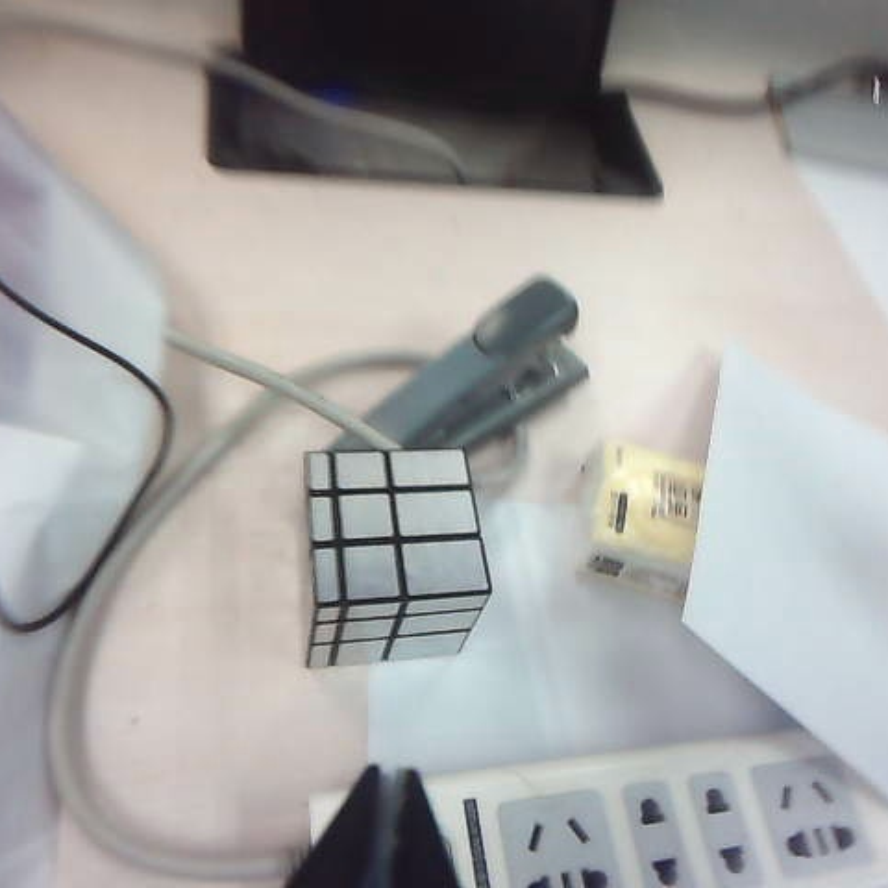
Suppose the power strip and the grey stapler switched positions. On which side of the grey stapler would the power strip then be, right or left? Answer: left
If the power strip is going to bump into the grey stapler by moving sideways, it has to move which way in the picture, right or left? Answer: left
